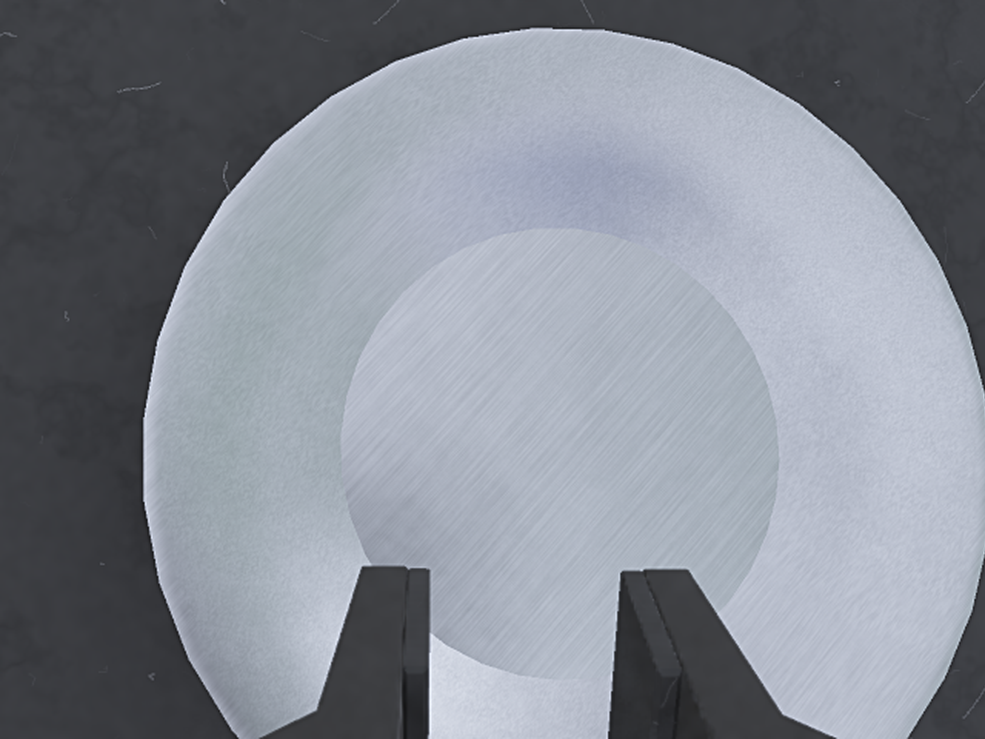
Straight-line range from the fingertips to the plate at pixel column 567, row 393: 0.117 meters.
Looking through the camera, the spot at pixel column 813, row 287 is about 0.222 meters away.
The lateral move that lines the hand up with the spot at pixel column 813, row 287 is 0.077 meters right.
To touch the spot at pixel column 634, row 120, the robot must shift its gripper 0.035 meters right, 0.051 meters up and 0.131 meters forward.
